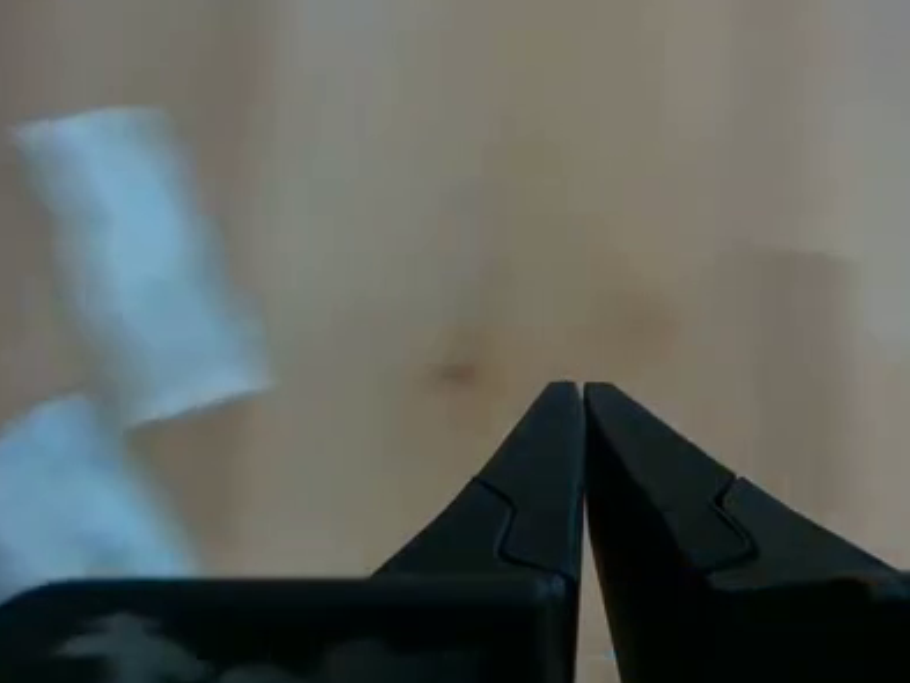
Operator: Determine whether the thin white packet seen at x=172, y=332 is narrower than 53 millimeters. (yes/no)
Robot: Yes.
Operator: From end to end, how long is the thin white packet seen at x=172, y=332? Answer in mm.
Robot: About 62 millimeters.
